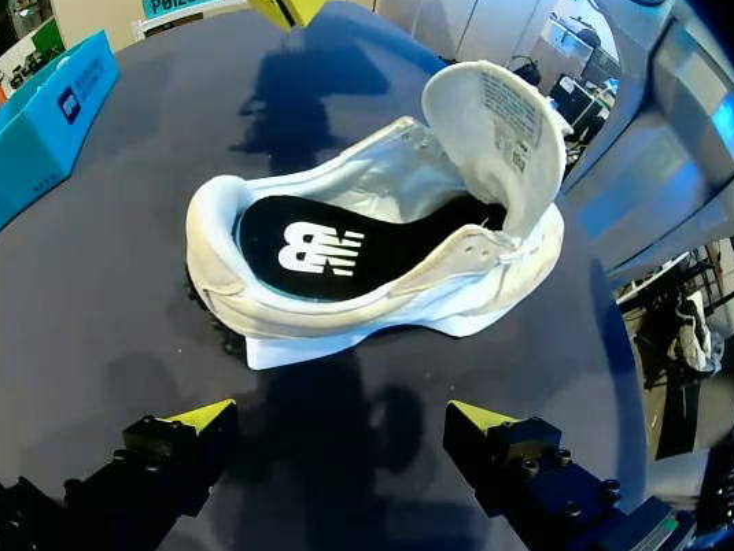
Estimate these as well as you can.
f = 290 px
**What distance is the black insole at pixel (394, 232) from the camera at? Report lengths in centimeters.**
17.6 centimeters

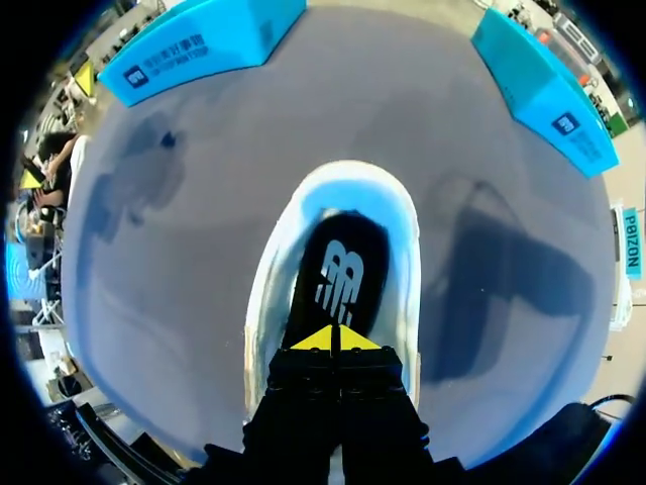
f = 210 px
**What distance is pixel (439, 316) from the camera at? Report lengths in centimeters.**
18.0 centimeters

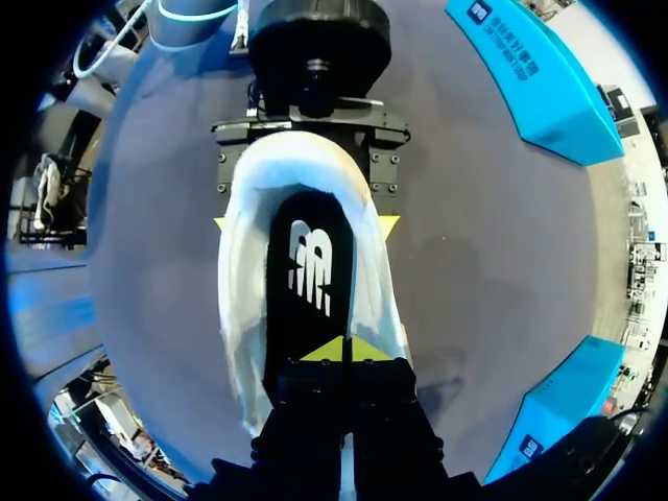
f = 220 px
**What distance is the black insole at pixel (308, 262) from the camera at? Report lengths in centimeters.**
13.8 centimeters

